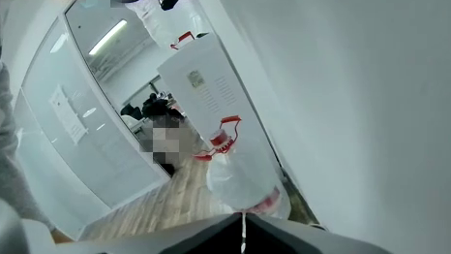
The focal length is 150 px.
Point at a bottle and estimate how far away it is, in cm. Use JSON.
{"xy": [242, 177], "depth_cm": 48.0}
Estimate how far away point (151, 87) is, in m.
3.843
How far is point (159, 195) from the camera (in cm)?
141.5
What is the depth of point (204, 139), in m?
0.674
